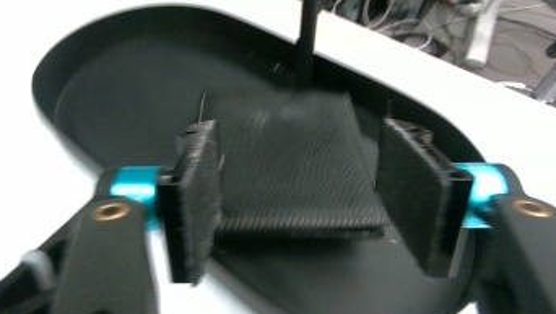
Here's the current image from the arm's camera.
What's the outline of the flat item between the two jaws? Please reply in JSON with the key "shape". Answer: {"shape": "roughly square"}
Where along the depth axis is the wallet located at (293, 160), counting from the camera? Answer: around 200 mm
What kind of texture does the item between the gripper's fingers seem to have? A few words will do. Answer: Fine, ribbed or woven-looking lines
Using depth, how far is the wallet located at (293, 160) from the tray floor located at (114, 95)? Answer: around 142 mm
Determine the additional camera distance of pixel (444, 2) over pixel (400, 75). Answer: around 1318 mm
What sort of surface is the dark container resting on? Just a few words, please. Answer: A plain white tabletop
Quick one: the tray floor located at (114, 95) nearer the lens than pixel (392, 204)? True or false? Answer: false
